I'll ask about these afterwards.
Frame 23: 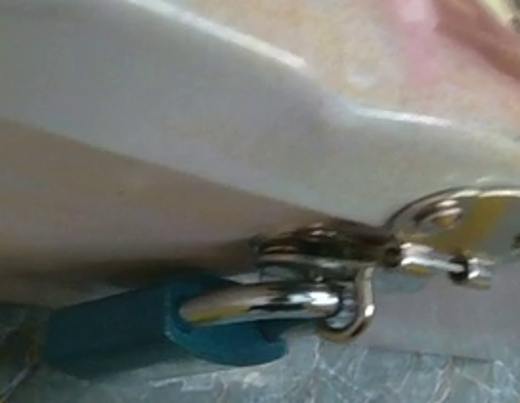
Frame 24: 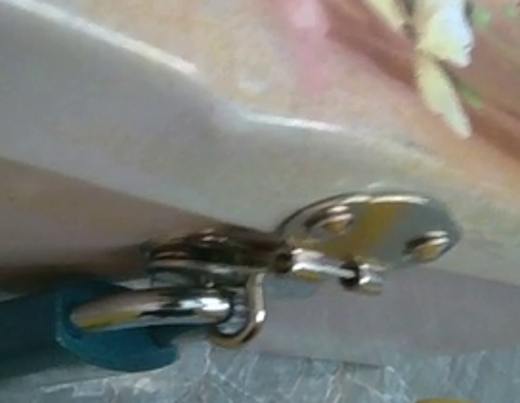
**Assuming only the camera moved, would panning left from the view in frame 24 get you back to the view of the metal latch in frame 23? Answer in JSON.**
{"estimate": "yes"}

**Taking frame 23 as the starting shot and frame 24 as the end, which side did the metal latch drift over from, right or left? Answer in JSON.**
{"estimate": "right"}

